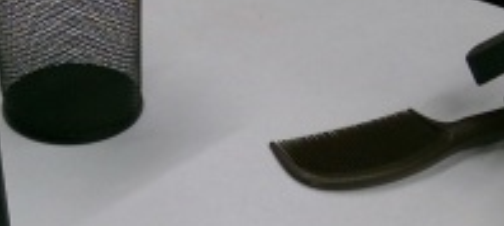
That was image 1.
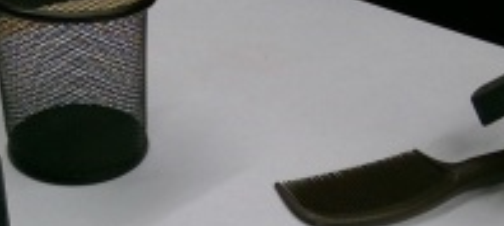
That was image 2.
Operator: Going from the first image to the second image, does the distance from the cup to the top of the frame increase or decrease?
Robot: increase
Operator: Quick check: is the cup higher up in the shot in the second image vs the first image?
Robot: no
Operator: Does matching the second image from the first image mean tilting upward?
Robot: yes
